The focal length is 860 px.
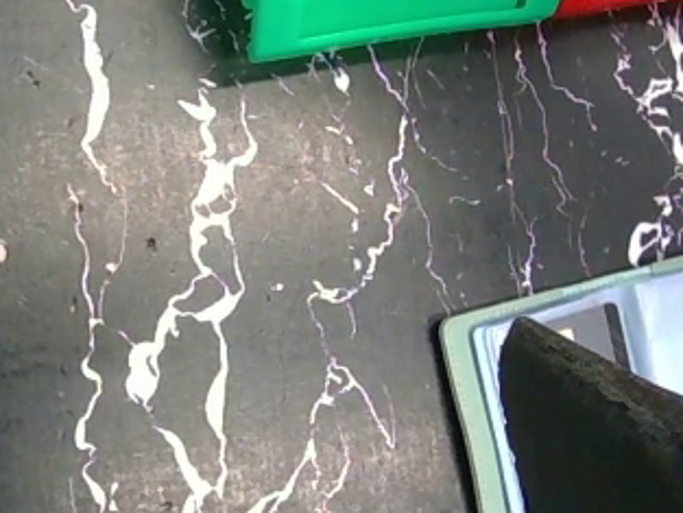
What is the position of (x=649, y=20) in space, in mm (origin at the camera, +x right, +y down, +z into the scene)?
(132, -102, 381)

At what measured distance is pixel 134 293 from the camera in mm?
293

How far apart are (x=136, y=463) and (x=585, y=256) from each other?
198 millimetres

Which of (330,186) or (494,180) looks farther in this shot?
(494,180)

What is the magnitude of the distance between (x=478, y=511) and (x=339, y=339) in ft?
0.279

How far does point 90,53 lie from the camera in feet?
0.953

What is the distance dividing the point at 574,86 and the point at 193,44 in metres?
0.162

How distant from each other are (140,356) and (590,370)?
0.203 meters

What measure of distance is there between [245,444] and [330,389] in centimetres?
3.7

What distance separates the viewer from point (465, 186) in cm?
34.3

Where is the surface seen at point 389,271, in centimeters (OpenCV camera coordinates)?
(1.7, 0.6, 32.9)

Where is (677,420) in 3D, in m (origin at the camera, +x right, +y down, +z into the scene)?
(0.037, 0.018, 0.100)

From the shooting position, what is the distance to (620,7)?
0.376 meters

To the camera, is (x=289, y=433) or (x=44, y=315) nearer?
(x=44, y=315)

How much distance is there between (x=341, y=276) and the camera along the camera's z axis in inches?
12.67

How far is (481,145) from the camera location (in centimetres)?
34.7

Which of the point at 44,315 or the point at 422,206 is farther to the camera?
the point at 422,206

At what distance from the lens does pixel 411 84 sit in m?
0.336

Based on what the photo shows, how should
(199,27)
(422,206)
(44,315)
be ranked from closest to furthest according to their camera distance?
(44,315) → (199,27) → (422,206)

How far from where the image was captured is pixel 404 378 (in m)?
0.329

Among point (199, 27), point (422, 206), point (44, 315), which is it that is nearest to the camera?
point (44, 315)

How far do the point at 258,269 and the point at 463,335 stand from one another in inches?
3.27

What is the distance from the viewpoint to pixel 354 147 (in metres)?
0.326
